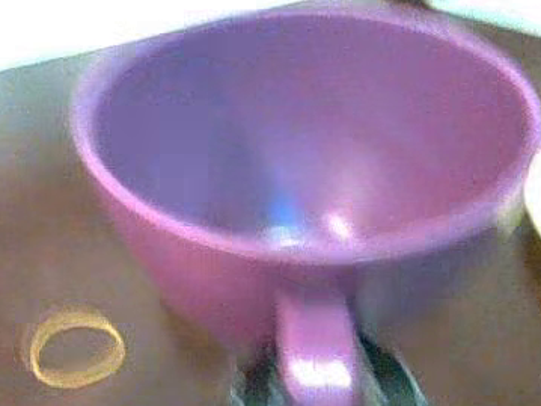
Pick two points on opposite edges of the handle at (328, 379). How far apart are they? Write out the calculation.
Actual size ≈ 1.1 cm
Endpoints: (282, 379), (359, 379)
Size in the image = 359 − 282 = 77 px
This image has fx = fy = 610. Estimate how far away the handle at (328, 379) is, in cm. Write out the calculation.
Distance from the camera = focal length × actual size ÷ size in the image = 610 × 1.1 ÷ 77 = 8.7 cm
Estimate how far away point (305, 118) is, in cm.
18.0
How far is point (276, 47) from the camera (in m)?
0.17
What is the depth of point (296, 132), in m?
0.18
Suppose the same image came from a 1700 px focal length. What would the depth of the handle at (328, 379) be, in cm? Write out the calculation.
Distance from the camera = focal length × actual size ÷ size in the image = 1700 × 1.1 ÷ 77 = 24.3 cm
